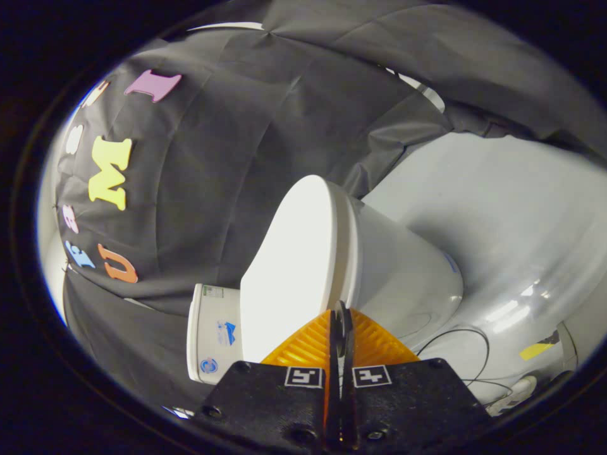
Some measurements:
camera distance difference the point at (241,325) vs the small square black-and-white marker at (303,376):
0.43 m.
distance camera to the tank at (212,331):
0.44 m.
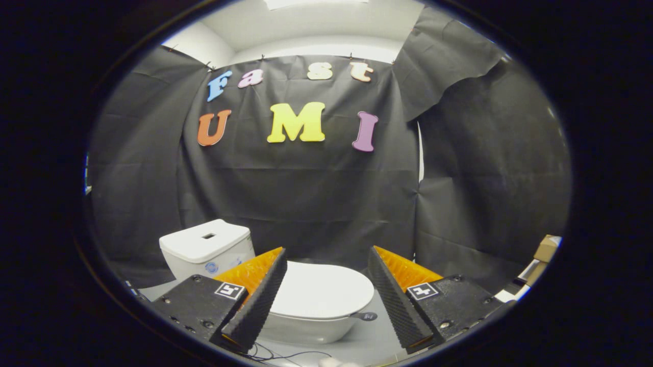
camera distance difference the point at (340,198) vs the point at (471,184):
0.54 m.
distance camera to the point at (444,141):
0.70 m.
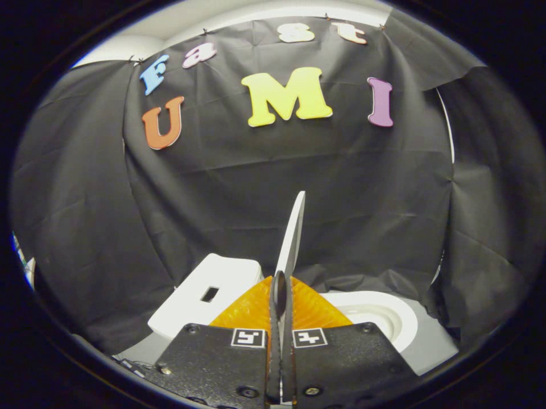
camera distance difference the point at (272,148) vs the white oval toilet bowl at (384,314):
0.47 m.
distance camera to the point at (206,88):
0.75 m.
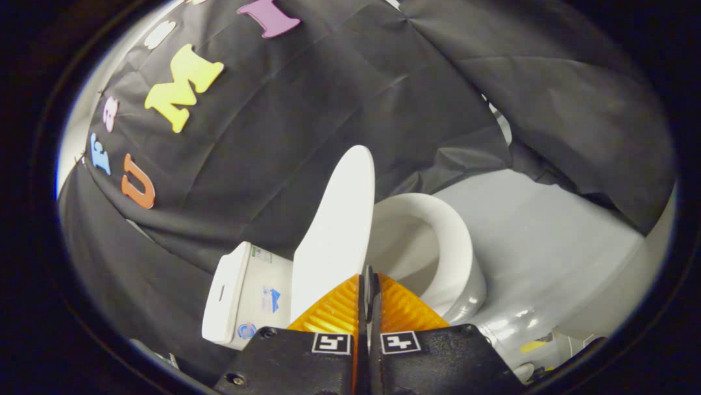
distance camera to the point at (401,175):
1.03 m.
